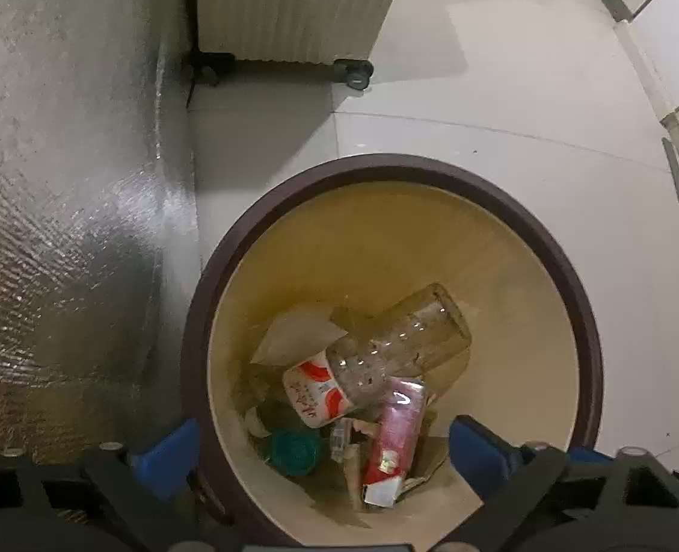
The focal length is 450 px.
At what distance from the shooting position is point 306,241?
0.286 m

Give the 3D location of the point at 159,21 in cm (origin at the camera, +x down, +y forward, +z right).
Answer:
(-27.0, 38.9, -18.3)

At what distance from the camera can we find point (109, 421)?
0.231 meters

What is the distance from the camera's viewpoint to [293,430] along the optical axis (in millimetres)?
381

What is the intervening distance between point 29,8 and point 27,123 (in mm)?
48

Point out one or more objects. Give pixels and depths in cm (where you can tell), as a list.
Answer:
- red packet (394,438): 31.5 cm
- clear plastic bottle (402,342)
- teal cap (293,451): 37.3 cm

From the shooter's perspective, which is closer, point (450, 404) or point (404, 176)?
point (404, 176)

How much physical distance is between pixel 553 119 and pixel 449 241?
3.088 ft

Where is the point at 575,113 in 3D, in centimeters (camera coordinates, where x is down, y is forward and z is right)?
(-45.7, 105.7, 64.3)

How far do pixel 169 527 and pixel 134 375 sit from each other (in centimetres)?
26.3

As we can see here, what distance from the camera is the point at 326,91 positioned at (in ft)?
2.899

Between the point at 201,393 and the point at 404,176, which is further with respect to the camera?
the point at 404,176

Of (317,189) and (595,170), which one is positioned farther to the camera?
(595,170)

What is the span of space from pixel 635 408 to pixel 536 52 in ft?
3.244

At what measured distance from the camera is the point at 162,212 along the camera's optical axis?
429mm

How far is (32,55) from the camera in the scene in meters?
0.129

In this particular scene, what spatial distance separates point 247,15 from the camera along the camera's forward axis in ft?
2.261

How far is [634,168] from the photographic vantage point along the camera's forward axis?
41.60 inches
